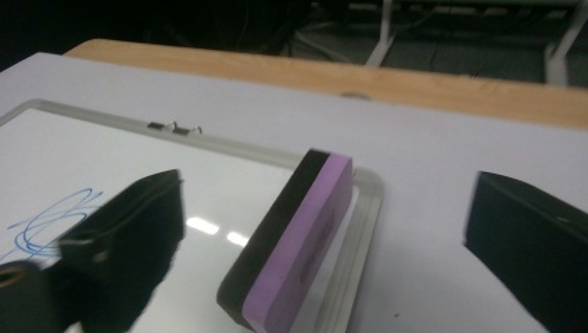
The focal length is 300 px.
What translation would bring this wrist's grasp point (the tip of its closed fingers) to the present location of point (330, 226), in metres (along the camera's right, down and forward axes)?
(0.015, 0.032, 0.078)

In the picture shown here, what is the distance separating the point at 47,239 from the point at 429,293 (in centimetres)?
28.3

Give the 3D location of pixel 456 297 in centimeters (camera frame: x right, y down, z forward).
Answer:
(9.9, 8.0, 18.2)

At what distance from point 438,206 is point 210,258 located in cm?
17.1

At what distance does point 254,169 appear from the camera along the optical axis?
0.258 metres

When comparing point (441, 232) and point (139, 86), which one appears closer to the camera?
point (441, 232)

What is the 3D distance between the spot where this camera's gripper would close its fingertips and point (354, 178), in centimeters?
13.2

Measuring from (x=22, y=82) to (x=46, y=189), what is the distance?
0.291 m

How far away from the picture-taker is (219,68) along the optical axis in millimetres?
437

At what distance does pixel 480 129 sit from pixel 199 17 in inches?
69.91

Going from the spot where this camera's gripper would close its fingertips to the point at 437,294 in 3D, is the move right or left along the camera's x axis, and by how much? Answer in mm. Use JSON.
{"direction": "right", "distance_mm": 80}

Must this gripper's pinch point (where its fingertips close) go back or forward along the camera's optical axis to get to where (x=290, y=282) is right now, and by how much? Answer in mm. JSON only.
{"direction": "forward", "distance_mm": 39}

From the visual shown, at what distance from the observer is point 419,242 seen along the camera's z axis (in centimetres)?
20.8

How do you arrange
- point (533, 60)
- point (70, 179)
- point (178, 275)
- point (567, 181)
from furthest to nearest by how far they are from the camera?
point (533, 60), point (70, 179), point (567, 181), point (178, 275)

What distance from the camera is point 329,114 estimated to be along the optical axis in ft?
1.026

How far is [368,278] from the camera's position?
19.6 centimetres

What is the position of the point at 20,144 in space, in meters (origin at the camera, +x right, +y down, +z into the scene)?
(-0.298, -0.023, 0.326)

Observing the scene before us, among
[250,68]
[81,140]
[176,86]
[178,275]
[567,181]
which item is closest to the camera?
[178,275]

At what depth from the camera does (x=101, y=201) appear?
25.5cm

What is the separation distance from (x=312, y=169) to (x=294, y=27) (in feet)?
5.802

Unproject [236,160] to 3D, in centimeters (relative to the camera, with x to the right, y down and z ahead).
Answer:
(-5.0, -0.5, 26.7)

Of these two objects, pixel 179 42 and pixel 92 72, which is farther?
pixel 179 42

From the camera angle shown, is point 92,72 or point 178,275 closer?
point 178,275

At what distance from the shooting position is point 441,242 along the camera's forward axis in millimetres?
206

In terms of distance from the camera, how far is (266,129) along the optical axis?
0.307 metres

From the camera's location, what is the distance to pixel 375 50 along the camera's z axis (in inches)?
59.89

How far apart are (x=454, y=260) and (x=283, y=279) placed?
12.4 cm
